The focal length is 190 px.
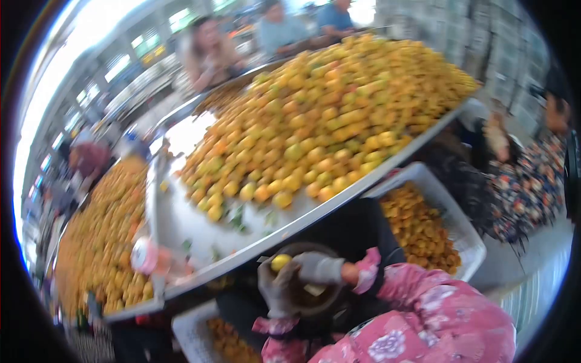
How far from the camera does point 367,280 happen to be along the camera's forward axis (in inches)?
10.91

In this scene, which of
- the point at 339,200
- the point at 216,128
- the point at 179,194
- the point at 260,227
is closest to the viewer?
the point at 339,200

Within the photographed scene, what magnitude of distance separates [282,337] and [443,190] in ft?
2.553

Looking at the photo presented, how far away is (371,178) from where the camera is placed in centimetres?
44.5

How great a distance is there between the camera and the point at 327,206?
435 mm

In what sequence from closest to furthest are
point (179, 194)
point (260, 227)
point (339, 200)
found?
point (339, 200) < point (260, 227) < point (179, 194)

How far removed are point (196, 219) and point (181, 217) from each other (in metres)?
0.072

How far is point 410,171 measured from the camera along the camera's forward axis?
2.143ft

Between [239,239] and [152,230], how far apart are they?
1.029 ft

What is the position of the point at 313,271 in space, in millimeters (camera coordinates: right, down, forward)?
(31, 178, 321)

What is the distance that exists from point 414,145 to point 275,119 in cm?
45.6

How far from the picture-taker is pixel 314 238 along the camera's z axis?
2.403ft

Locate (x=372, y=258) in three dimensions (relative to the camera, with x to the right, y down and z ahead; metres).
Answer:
(0.153, 0.161, 0.329)

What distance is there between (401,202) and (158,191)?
959 mm

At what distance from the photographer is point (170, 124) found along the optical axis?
3.038ft

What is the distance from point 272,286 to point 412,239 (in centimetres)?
56.5

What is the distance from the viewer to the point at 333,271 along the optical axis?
12.15 inches

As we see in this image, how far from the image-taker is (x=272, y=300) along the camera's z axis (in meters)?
0.317

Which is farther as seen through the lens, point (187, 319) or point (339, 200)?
point (187, 319)

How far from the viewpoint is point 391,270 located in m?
0.290

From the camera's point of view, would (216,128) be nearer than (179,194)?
No

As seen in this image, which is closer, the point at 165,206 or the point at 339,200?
the point at 339,200

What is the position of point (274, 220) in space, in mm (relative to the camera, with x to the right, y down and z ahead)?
(-60, 113, 484)
